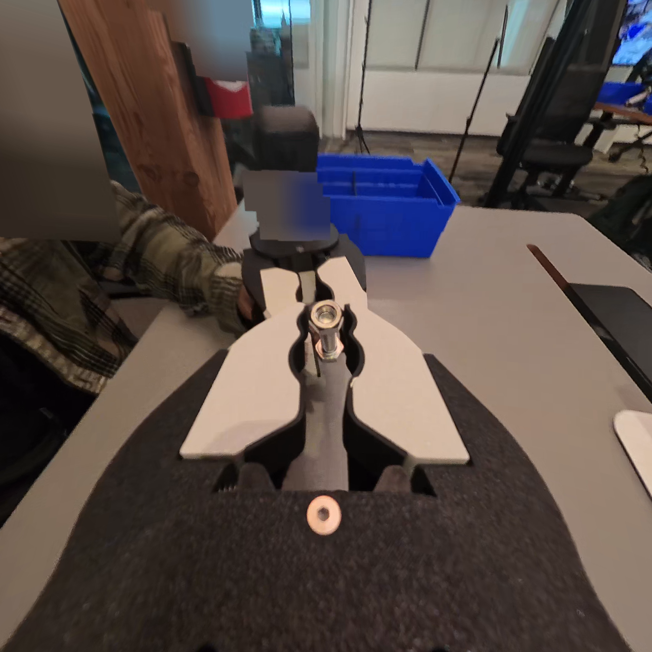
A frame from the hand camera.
1. How far does the nut at column 329, row 352 lie from the point of view of this shot?
6.5 inches or so.
2. Report the depth value at the dark slab at column 617, row 317.
About 15.1 inches from the camera.
3. Tell which is farther away: pixel column 549, row 338 or the wooden post at column 148, row 123.
The more distant is the wooden post at column 148, row 123.
4. Say whether the blue bin at column 384, row 215 sits closer to the lens than pixel column 649, row 249 does. Yes or no?
yes
5. the depth at pixel column 68, row 519?
I'd estimate 8.3 inches.
